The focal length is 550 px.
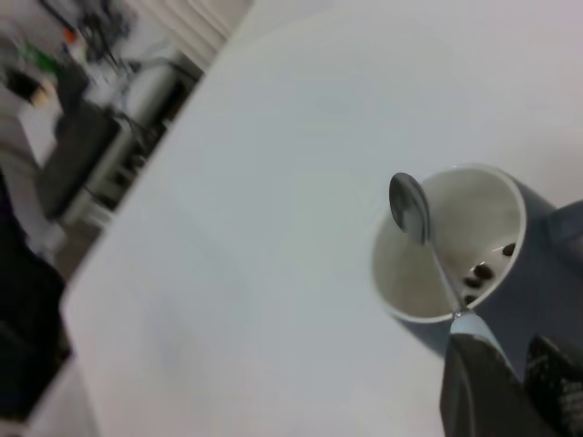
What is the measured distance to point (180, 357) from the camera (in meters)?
0.518

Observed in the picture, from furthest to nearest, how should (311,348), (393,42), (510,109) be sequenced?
1. (393,42)
2. (311,348)
3. (510,109)

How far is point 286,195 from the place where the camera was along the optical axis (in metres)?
0.510

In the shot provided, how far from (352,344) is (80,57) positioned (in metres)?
1.805

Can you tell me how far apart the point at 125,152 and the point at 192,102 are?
48.5cm

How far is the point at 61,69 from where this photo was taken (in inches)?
78.84

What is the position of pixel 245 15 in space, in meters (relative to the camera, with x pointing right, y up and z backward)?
(-0.058, 0.295, -0.787)

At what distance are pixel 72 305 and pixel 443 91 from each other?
1.896 feet

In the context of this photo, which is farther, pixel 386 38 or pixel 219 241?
pixel 219 241

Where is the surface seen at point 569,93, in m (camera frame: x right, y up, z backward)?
(0.172, 0.080, -0.340)

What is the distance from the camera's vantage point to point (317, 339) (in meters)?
0.400

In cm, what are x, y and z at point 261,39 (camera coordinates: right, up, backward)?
(-3.2, 23.4, -70.6)

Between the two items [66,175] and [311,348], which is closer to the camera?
[311,348]

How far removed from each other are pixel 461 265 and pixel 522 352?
1.79 inches

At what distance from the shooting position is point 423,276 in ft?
0.829

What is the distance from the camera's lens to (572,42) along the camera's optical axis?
357mm

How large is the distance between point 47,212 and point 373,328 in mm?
1050

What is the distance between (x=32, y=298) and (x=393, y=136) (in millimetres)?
1903

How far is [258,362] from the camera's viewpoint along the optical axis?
1.432ft

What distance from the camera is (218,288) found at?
52.4 centimetres

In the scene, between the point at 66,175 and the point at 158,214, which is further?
the point at 66,175

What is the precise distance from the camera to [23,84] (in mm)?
2173

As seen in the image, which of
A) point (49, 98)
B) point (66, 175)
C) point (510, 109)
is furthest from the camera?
point (49, 98)
